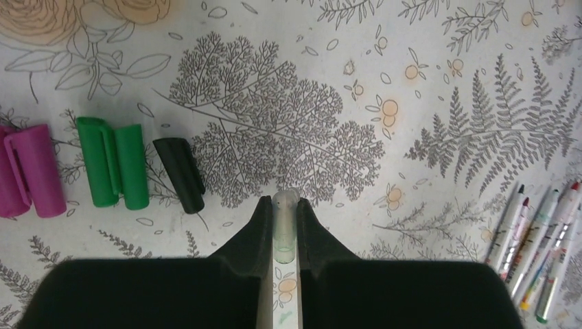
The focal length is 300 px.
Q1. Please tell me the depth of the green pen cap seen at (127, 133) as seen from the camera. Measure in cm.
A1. 13.3 centimetres

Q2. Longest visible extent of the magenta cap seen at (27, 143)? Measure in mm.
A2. 40 millimetres

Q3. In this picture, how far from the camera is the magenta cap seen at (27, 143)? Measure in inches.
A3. 4.7 inches

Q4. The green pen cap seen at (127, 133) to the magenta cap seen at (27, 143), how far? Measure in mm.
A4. 38 millimetres

